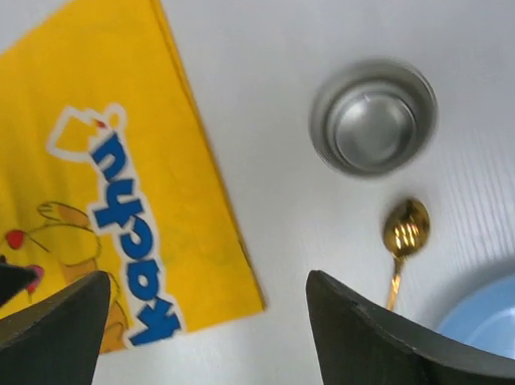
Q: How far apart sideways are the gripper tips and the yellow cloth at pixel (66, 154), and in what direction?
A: Should be 17.1 centimetres to the left.
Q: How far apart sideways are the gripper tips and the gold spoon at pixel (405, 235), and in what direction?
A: Should be 15.4 centimetres to the right.
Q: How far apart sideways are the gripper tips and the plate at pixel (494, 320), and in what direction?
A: Should be 21.8 centimetres to the right.
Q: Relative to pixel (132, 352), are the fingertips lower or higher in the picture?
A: The fingertips are higher in the picture.
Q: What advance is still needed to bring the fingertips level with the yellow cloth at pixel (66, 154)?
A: 27.7 centimetres forward.
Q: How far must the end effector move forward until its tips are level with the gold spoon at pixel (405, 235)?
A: 11.2 centimetres forward.
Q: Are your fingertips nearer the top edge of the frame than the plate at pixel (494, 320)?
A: Yes.
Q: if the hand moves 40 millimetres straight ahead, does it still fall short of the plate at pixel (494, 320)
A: Yes.
